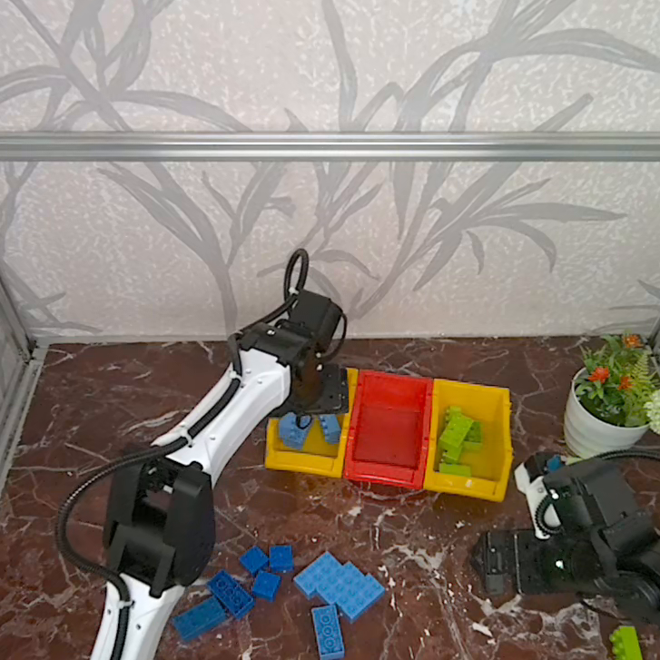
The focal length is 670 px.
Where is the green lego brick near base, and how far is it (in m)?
(626, 650), 0.846 m
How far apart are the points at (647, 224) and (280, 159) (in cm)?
60.8
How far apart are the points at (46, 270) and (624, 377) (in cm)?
94.4
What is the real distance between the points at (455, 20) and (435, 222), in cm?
30.9
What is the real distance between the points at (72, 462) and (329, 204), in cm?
57.8
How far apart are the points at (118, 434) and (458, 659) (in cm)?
62.6
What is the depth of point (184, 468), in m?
0.61
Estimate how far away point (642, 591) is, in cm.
52.9
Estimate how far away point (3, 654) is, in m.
0.88
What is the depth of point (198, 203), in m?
1.06
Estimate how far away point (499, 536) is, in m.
0.71
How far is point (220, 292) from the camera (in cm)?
119.4
